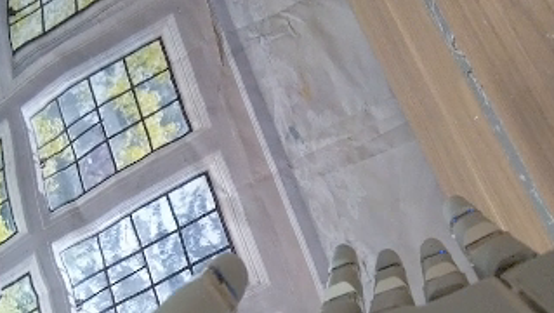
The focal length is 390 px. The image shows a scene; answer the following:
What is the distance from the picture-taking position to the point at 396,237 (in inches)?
20.22

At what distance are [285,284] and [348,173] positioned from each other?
17.1 centimetres

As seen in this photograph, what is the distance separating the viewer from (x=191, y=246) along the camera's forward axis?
22.75 inches

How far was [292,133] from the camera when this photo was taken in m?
0.585

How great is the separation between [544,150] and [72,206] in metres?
0.664

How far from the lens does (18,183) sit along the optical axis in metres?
0.716

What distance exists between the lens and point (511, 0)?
201 millimetres

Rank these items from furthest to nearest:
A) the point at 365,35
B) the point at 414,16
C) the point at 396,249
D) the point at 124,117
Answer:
the point at 124,117 → the point at 365,35 → the point at 396,249 → the point at 414,16

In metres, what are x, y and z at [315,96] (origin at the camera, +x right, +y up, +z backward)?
(0.061, 0.080, -0.594)

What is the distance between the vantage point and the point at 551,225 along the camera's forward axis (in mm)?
243

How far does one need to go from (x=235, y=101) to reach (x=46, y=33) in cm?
38.3

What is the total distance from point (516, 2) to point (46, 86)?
2.445 ft

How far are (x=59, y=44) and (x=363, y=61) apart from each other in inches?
20.53

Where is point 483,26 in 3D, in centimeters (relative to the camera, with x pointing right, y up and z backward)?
(13.1, 7.4, -23.9)

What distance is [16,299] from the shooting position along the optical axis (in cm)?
67.2

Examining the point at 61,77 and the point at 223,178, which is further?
the point at 61,77

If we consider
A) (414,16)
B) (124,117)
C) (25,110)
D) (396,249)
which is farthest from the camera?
(25,110)

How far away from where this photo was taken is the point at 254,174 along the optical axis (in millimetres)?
580

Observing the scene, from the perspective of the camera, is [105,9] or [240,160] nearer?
[240,160]

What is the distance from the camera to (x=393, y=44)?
1.525 ft

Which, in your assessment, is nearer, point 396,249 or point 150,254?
point 396,249

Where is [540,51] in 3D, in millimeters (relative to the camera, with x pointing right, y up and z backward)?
(136, 50, -190)

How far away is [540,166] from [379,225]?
0.306m
